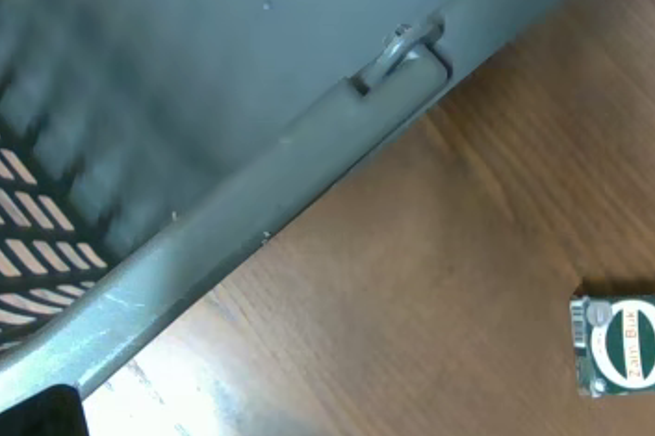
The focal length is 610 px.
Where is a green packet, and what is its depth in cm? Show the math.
Pixel: (624, 327)
Opposite edges: (624, 297), (629, 391)
Size in the image = √((629 − 624)² + (391 − 297)²) = 94 px
Physical size ≈ 6.0 cm
Depth = focal length × physical size / size in the image = 610 × 6.0 / 94 = 38.9 cm
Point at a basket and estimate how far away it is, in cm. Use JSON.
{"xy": [101, 58], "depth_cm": 39.5}
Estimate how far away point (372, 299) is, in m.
0.397
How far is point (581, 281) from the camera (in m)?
0.412
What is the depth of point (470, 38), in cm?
18.5
